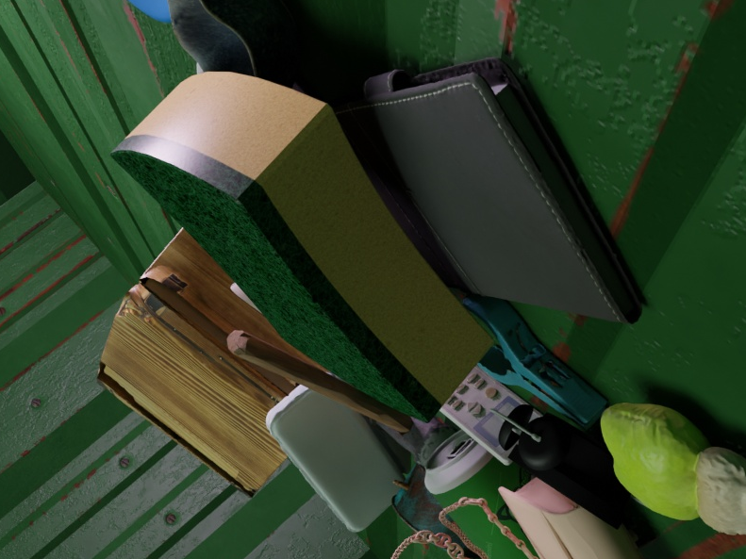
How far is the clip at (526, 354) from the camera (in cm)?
61.4
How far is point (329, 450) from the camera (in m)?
0.948
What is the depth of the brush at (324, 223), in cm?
60.2
